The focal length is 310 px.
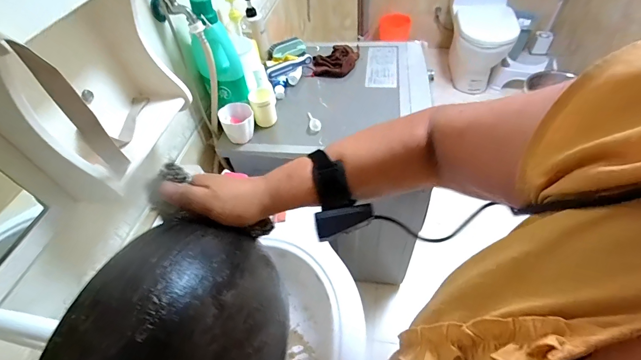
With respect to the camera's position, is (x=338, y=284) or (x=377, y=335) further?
(x=377, y=335)

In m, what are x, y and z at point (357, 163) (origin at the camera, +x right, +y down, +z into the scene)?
(0.041, -0.019, 0.354)

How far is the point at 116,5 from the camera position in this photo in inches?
19.41

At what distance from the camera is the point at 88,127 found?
390 mm

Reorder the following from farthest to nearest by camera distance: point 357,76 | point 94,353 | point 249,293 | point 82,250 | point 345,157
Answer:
point 357,76 > point 82,250 > point 345,157 > point 249,293 > point 94,353

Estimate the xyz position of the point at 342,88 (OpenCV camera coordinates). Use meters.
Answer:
(0.070, -0.295, 1.009)

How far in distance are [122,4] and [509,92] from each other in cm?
256.2

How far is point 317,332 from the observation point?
63.0cm

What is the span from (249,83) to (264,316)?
0.73 meters

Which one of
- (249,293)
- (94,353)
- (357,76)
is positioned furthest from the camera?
(357,76)

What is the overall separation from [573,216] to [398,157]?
0.18 m

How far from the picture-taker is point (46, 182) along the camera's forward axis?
0.47m

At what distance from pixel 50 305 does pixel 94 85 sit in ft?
1.26

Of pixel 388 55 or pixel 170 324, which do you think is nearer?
pixel 170 324

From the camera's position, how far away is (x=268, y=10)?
136.5 cm

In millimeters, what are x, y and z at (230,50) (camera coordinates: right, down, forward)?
(-225, -324, 785)

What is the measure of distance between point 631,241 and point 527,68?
2460mm

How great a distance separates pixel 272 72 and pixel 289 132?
27.6cm

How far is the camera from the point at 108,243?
60.9cm

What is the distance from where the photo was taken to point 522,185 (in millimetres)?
224

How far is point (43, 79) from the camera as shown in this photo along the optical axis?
1.092 feet

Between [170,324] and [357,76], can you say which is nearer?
[170,324]

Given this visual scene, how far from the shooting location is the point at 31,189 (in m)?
0.46
